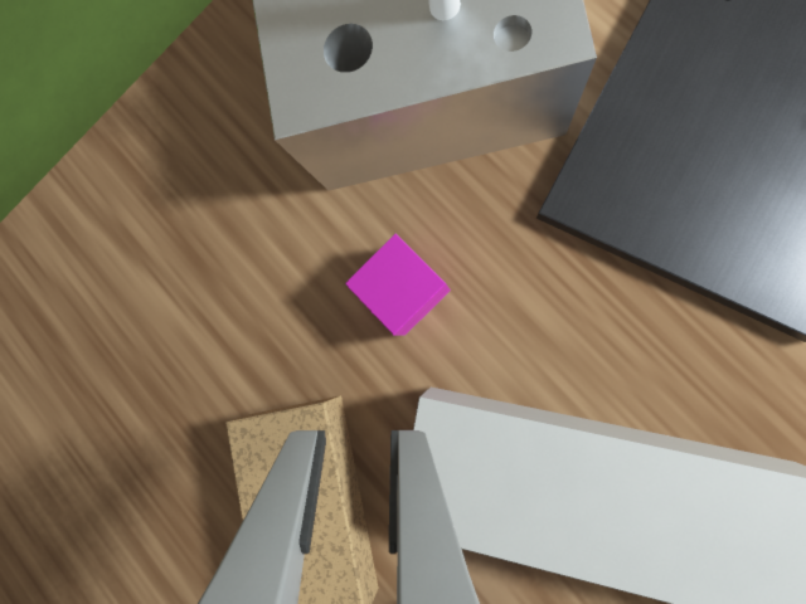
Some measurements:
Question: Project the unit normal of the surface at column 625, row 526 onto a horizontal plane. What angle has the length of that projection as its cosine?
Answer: ~90°

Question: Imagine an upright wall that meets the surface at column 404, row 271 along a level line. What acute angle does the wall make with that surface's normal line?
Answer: ~0°

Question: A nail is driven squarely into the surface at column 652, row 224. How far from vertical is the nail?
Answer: ~0°

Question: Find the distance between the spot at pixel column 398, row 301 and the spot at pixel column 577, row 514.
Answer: ~10 cm

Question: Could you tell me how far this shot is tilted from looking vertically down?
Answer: ~10°

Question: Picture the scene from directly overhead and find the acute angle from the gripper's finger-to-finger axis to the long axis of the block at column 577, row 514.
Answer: ~10°

